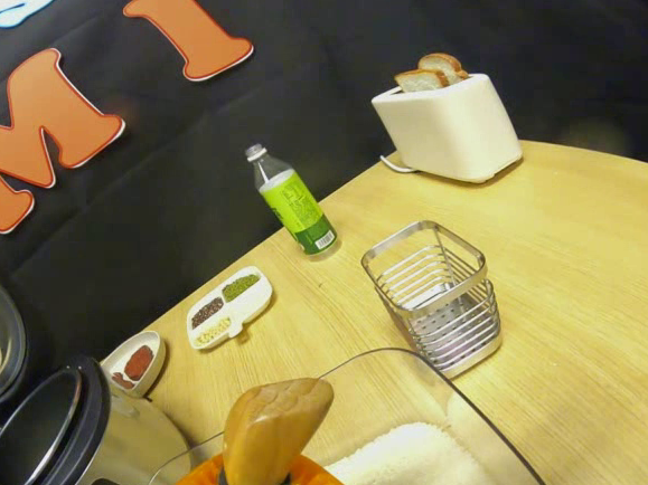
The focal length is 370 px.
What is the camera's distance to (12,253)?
1.803ft

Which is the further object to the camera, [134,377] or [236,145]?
[236,145]

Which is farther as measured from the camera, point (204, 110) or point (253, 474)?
point (204, 110)

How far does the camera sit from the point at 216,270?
758mm

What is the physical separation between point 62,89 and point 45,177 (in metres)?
0.21

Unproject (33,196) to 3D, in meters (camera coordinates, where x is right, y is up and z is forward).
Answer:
(-0.568, 0.135, 0.541)

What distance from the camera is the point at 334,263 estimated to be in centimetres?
54.6

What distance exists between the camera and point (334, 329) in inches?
16.13

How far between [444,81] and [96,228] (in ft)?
2.27

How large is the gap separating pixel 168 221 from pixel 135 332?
0.31m

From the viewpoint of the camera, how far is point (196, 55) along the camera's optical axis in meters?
0.61

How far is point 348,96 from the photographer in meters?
0.77

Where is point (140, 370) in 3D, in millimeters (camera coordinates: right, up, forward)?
(-319, -253, 531)

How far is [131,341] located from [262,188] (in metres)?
0.46

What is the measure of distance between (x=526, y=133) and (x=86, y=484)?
42.51 inches

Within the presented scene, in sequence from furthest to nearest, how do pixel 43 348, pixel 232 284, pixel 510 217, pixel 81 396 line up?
1. pixel 232 284
2. pixel 510 217
3. pixel 43 348
4. pixel 81 396

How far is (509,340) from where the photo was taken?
0.886 ft

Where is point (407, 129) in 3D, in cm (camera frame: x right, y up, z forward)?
(14.2, 21.0, 54.9)

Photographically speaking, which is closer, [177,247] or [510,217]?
[510,217]

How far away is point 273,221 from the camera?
78.5cm

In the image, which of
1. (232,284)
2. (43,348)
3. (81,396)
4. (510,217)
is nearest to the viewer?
(81,396)

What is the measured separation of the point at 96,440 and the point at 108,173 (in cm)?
60.3

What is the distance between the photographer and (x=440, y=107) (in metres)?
0.44
